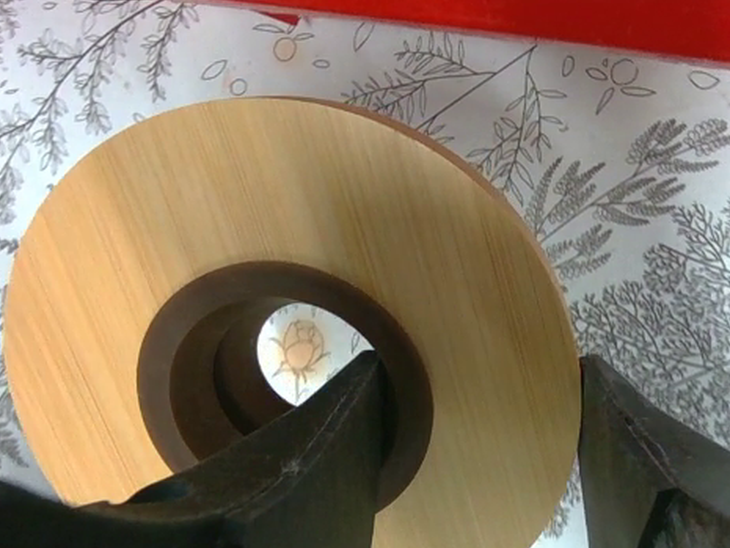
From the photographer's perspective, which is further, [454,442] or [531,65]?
[531,65]

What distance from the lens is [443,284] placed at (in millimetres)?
127

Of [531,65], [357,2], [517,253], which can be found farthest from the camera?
[531,65]

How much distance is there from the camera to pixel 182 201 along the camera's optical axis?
13.5 cm

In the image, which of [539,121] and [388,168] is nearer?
[388,168]

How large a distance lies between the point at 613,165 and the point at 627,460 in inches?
5.59

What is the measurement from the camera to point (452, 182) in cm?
12.2

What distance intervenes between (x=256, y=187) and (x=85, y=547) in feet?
0.299

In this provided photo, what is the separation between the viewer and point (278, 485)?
3.10 inches

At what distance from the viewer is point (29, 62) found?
286 millimetres

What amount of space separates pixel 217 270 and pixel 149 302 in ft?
0.053

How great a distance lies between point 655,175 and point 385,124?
0.386 ft

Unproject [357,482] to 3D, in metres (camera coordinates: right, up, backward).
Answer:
(-0.001, -0.034, -0.112)

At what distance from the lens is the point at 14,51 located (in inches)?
11.33

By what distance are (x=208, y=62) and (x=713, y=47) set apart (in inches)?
7.24

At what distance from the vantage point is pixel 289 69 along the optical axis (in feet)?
0.806

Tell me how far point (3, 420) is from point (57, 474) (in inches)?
7.25

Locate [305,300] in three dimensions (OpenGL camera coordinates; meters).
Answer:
(-0.011, -0.005, -0.135)

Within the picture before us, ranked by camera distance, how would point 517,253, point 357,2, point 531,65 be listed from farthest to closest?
point 531,65
point 357,2
point 517,253

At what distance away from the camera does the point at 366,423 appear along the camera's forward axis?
11.8 cm

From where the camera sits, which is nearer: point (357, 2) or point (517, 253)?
point (517, 253)

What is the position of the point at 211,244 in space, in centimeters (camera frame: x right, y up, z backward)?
(-2.8, 0.6, -13.6)

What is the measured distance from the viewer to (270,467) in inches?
3.40
